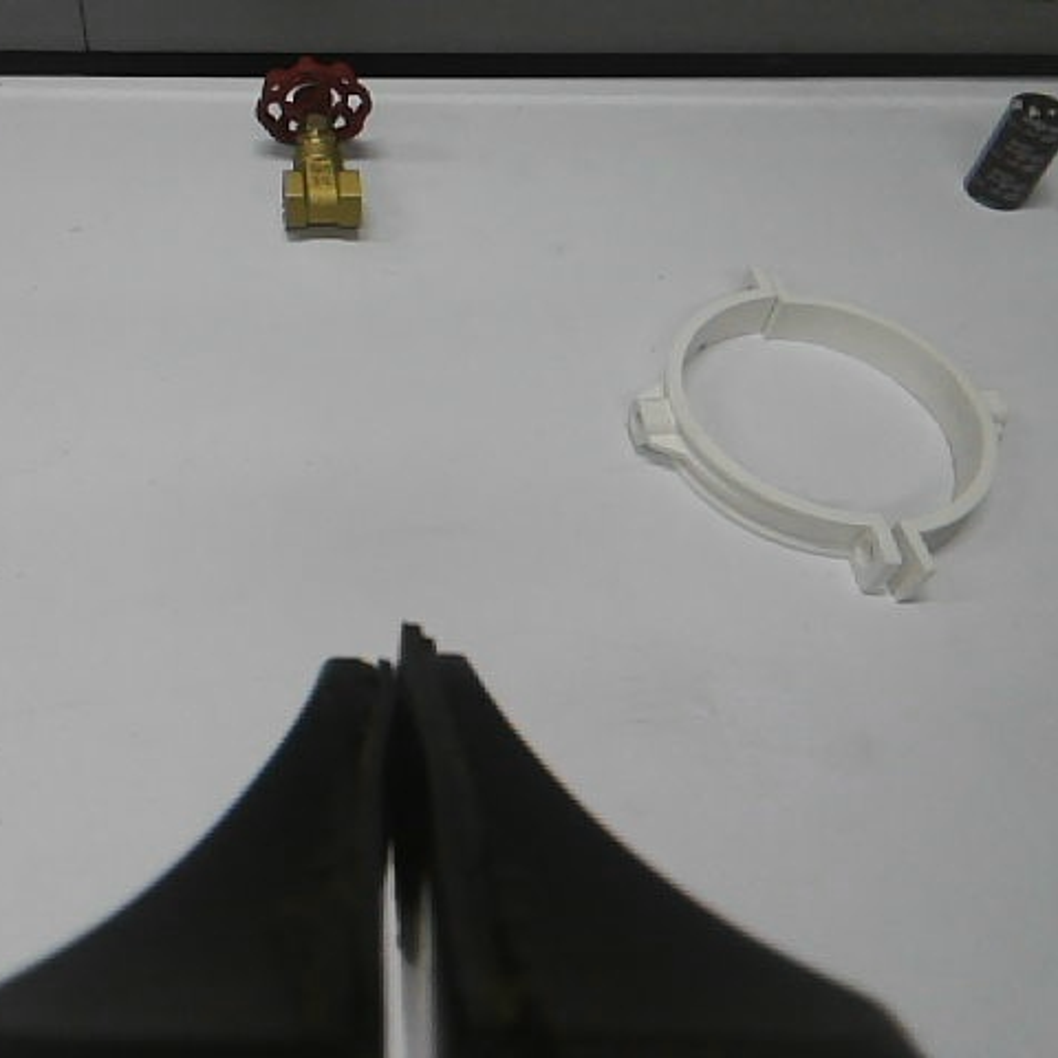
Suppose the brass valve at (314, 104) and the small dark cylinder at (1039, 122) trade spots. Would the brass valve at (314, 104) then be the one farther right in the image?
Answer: yes
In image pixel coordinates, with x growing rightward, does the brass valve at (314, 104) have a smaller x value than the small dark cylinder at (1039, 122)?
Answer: yes
